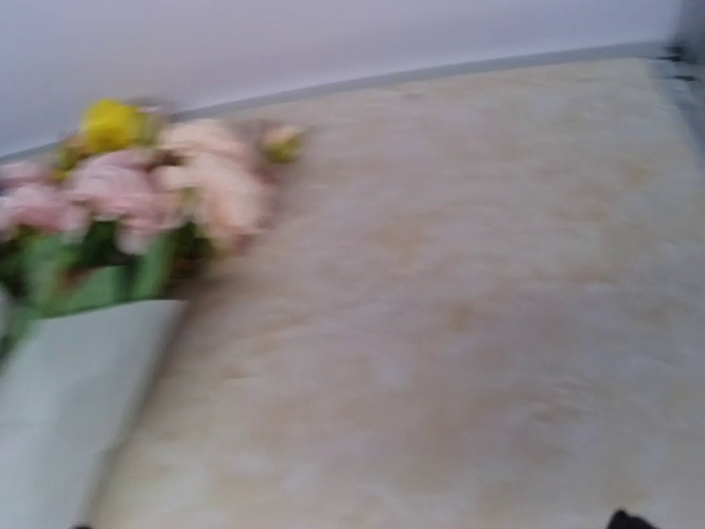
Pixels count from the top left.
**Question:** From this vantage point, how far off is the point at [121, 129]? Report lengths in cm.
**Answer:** Somewhere near 46 cm.

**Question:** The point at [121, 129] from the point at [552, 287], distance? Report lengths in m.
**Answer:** Approximately 0.37 m.

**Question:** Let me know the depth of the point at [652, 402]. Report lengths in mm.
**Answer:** The depth is 263 mm.

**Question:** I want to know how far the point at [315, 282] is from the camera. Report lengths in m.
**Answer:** I'd say 0.35 m.

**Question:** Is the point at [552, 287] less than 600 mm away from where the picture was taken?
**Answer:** yes

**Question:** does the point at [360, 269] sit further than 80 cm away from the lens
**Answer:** no

